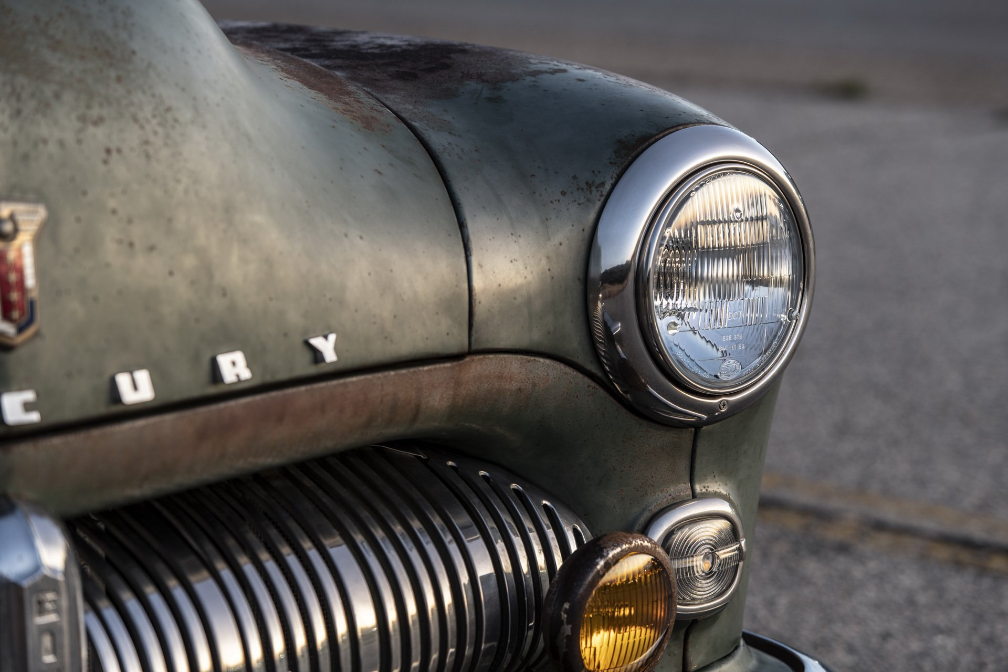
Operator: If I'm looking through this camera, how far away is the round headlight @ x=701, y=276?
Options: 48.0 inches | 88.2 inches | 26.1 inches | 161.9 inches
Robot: 48.0 inches
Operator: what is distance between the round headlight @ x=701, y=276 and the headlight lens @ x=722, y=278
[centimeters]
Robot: 1.8 centimeters
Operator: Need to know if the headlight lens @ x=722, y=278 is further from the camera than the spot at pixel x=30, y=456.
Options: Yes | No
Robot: Yes
